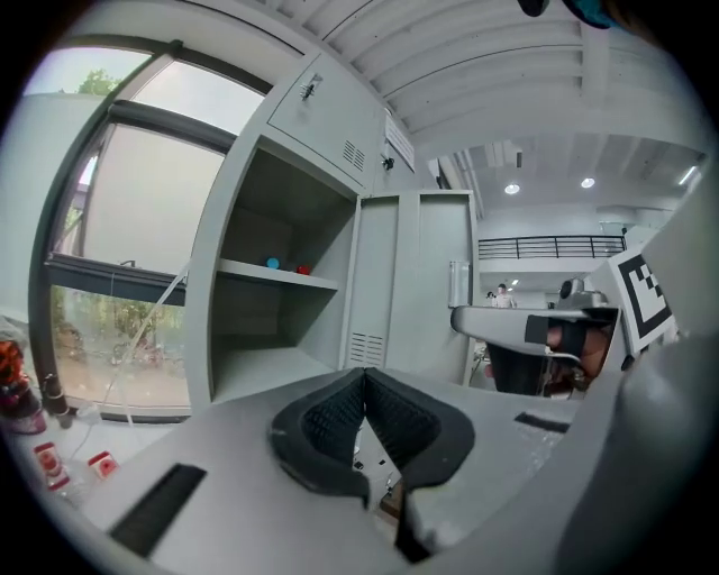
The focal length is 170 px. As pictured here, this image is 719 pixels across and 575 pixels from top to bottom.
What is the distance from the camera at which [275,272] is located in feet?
0.925

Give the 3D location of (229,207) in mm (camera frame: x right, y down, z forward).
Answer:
(-181, -109, 188)

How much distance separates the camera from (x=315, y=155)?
0.918 ft

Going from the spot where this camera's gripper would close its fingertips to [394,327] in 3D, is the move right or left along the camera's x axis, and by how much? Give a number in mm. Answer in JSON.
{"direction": "right", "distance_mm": 57}

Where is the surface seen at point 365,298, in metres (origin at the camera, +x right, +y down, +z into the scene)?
(0.010, 0.025, 0.357)

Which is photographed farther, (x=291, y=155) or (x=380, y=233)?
(x=380, y=233)

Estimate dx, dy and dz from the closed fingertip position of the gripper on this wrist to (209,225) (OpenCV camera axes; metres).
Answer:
(-0.203, -0.132, 0.059)

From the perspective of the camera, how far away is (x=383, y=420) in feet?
0.269

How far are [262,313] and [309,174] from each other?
50.5 cm

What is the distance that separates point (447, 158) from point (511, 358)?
503.6 cm

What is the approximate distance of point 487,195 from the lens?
4.255m

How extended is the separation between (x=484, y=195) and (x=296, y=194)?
6222mm

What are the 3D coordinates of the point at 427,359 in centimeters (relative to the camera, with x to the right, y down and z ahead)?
(12.7, 14.1, 29.8)

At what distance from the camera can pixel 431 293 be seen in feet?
1.027

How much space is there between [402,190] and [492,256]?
20.311 feet

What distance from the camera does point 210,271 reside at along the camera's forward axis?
0.174 m

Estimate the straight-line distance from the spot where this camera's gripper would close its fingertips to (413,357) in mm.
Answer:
229

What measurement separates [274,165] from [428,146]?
1.756m

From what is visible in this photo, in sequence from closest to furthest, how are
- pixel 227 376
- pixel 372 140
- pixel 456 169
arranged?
pixel 227 376, pixel 372 140, pixel 456 169

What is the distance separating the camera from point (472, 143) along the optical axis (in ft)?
3.683

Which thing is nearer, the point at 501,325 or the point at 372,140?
the point at 501,325

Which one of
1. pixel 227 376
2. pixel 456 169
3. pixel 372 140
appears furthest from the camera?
pixel 456 169

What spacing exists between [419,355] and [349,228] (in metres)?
0.328

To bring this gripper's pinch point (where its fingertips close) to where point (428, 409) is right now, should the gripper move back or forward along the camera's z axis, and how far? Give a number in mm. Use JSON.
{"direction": "back", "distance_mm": 53}

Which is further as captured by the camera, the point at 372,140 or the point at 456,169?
the point at 456,169

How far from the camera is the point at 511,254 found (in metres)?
4.473

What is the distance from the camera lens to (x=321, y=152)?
0.291 metres
